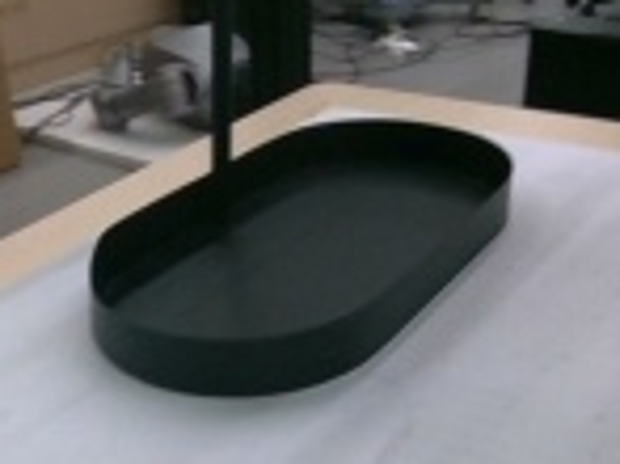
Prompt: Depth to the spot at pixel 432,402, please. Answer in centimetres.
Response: The depth is 38.8 centimetres.

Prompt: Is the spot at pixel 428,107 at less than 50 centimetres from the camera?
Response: No.

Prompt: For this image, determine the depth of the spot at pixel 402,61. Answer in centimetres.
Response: Roughly 349.2 centimetres.

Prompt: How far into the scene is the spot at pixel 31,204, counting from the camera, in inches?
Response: That's 89.6 inches.

